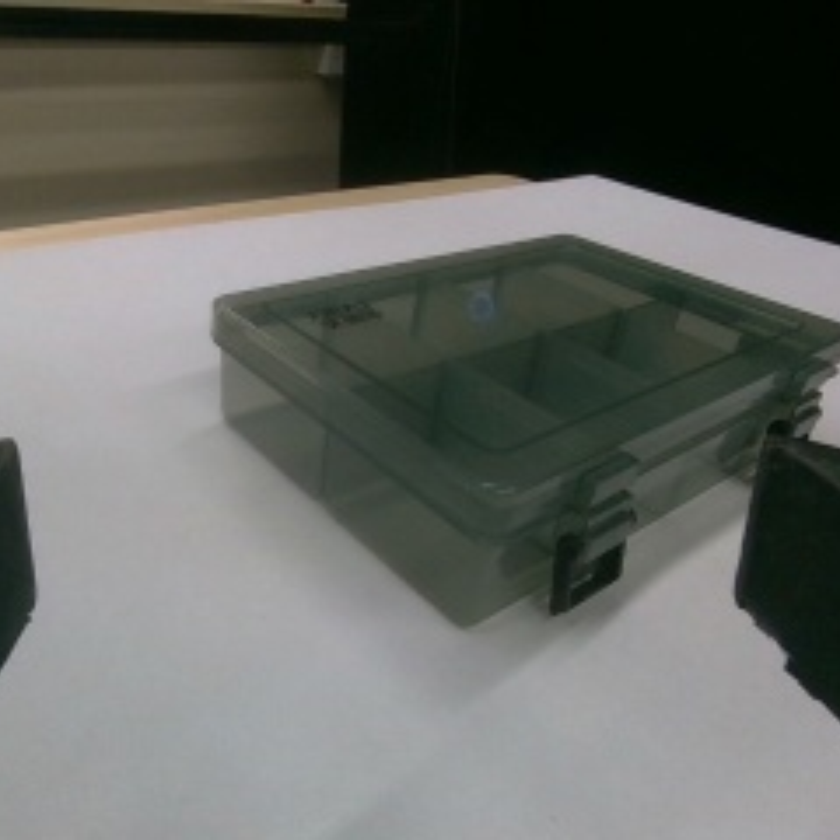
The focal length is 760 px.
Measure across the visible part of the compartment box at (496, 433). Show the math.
Real span ≈ 19.4 cm
Endpoints: (284, 471), (829, 376)
Apparent span = √((829 - 284)² + (471 - 376)²) = 553 px
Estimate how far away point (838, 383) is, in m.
0.357
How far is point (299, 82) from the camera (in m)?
1.786
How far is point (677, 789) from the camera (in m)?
0.165
